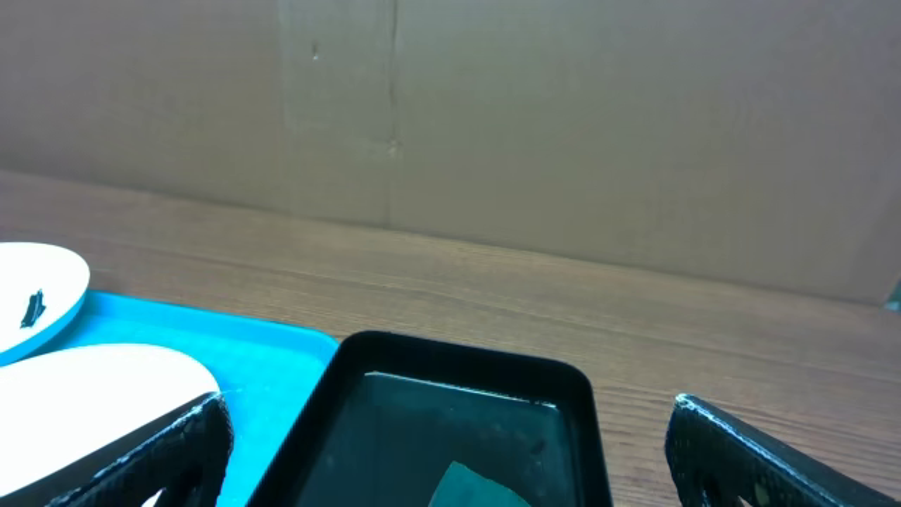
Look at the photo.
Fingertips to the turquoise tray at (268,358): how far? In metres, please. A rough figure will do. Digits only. 0.33
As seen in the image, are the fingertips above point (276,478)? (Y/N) Y
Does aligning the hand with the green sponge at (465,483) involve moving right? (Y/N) Y
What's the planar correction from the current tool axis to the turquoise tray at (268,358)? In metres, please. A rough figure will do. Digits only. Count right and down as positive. [-0.15, 0.17]
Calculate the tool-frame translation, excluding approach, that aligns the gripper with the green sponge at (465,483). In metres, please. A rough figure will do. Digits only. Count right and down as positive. [0.01, 0.16]
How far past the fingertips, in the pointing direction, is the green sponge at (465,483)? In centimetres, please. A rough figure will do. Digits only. 11
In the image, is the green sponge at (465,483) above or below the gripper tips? below
